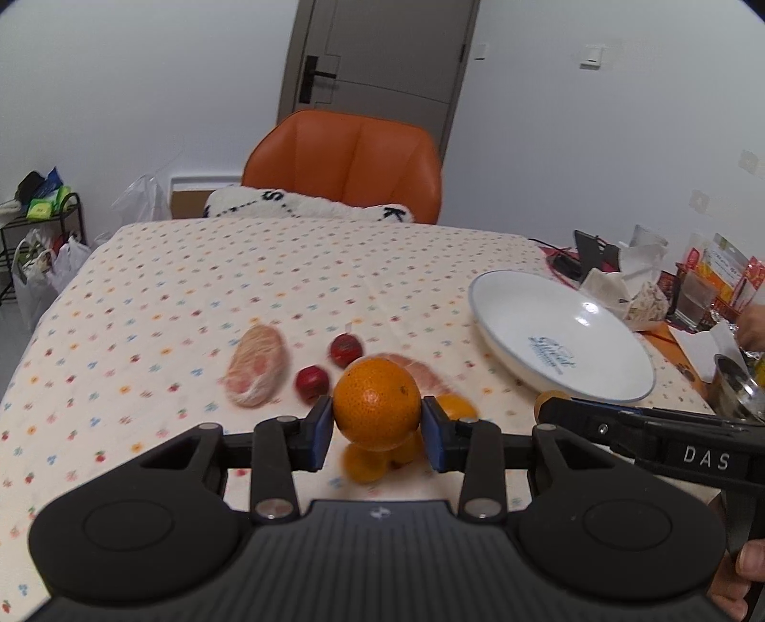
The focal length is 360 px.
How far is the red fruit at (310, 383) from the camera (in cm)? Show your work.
Real span ≈ 2.2 cm
Opposite edges: (297, 392), (327, 374)
Apparent span = √((327 − 297)² + (392 − 374)²) = 35 px
Depth = focal length × real span ÷ apparent span = 360 × 2.2 ÷ 35 = 22.6 cm
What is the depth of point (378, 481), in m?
0.19
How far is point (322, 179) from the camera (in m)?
0.82
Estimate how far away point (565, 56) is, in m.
0.91
